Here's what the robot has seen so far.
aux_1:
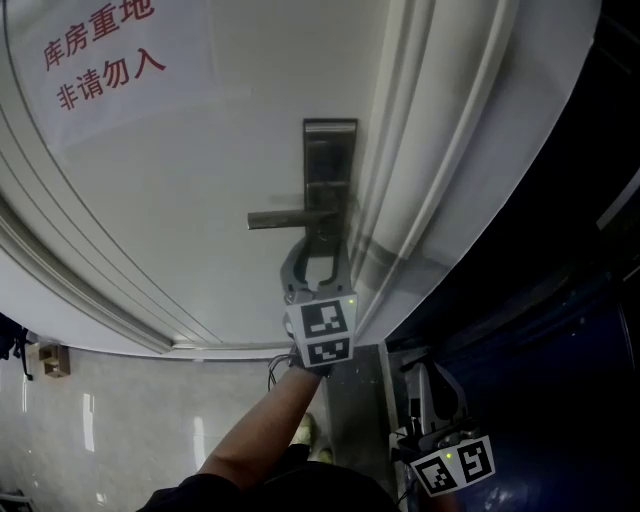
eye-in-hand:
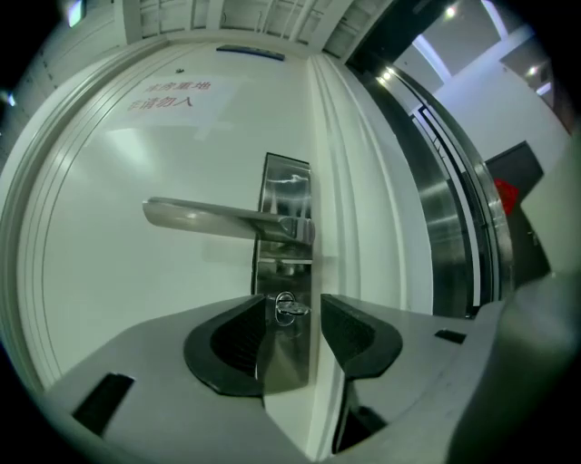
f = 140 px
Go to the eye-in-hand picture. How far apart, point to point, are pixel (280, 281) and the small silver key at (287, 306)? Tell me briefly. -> Estimated: 2.8 centimetres.
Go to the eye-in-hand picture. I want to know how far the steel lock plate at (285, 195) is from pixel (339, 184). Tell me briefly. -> About 7.8 centimetres, straight-line.
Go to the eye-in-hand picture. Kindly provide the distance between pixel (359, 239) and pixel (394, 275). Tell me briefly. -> About 6.4 centimetres.
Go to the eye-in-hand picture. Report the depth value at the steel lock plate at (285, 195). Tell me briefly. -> Around 17.6 centimetres.
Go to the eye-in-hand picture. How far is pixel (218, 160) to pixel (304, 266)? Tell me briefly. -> roughly 18.1 centimetres
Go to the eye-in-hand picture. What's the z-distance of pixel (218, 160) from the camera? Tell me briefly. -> 16.3 centimetres from the camera.
